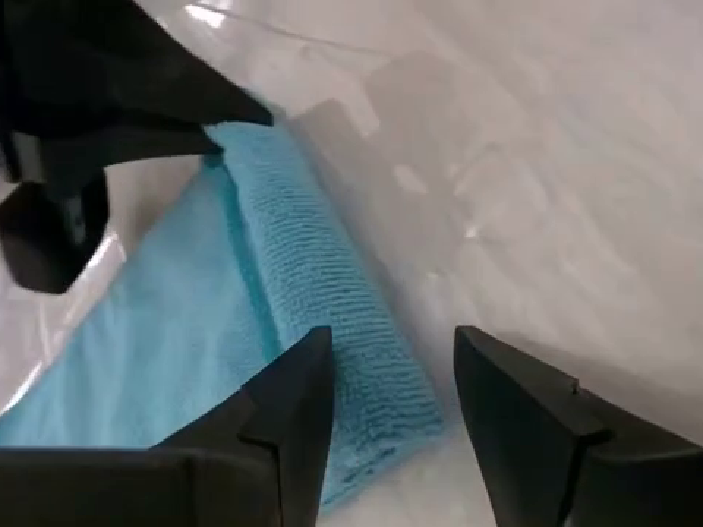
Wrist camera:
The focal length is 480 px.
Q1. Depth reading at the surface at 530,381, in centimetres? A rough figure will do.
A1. 8 centimetres

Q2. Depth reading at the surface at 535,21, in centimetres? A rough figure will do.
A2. 11 centimetres

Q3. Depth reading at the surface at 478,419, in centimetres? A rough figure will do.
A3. 10 centimetres

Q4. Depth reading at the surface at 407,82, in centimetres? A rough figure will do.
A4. 13 centimetres

